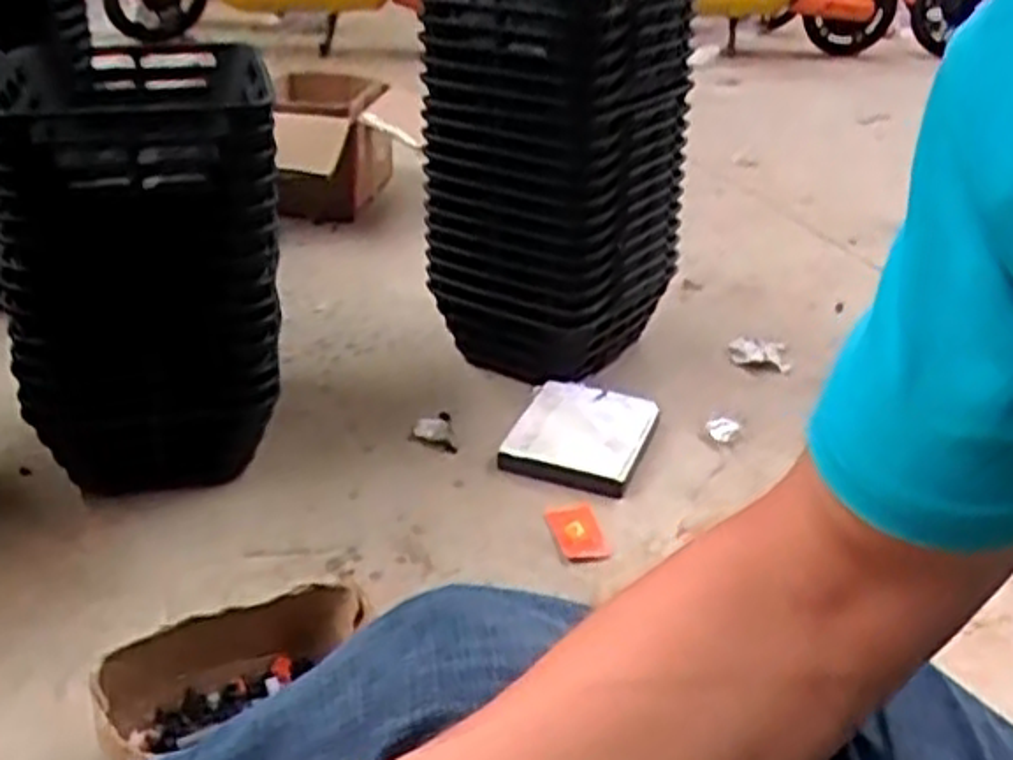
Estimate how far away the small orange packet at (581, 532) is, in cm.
107.9
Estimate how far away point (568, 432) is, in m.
1.226
